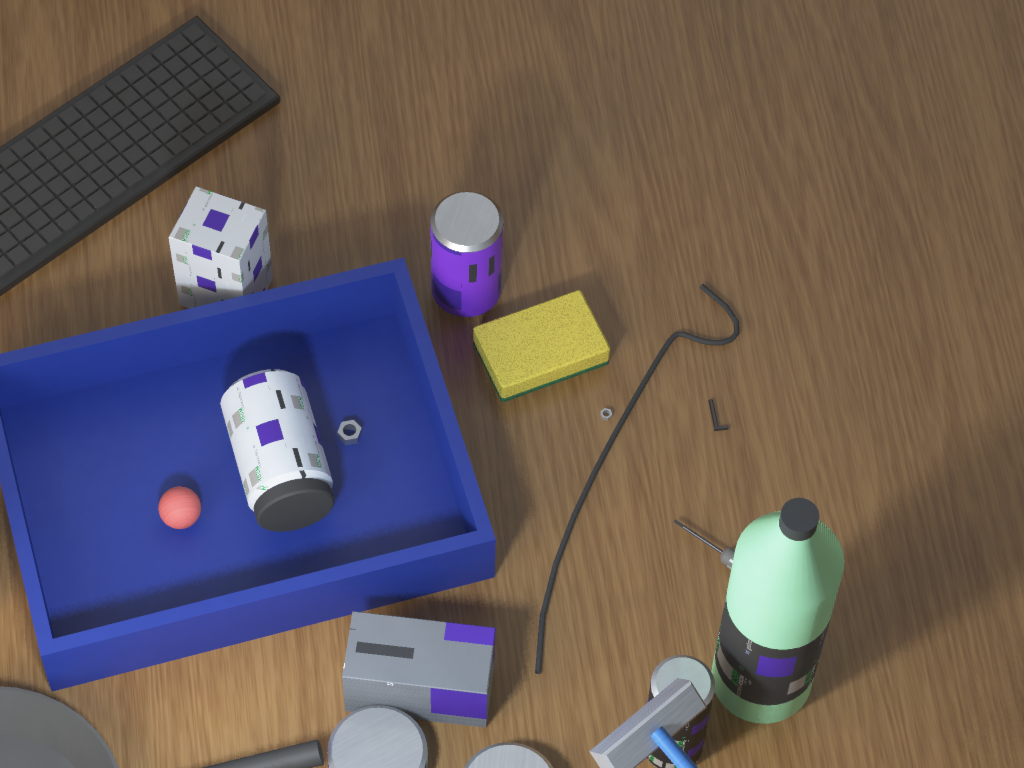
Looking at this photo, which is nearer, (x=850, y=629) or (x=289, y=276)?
(x=850, y=629)

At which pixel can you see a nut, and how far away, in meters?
[348,426], 2.563 meters

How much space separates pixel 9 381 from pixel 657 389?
0.59m

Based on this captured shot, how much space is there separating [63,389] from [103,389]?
0.04m

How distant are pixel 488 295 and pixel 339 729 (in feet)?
1.49

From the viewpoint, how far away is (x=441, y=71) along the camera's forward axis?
2773mm

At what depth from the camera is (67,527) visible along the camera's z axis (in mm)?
2513

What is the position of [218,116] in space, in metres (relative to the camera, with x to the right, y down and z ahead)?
(-0.284, -0.259, 2.720)

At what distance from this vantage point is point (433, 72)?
109.12 inches

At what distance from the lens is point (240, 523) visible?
2.52m

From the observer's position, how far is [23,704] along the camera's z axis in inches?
94.24

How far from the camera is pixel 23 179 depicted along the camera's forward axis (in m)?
2.68

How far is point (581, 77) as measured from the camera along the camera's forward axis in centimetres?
277.2

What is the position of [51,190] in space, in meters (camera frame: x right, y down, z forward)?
(-0.438, -0.184, 2.678)

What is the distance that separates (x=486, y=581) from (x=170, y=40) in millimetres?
657

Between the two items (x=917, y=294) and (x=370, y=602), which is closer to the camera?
(x=370, y=602)

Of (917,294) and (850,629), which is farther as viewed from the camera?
(917,294)

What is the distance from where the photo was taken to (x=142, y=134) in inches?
106.61
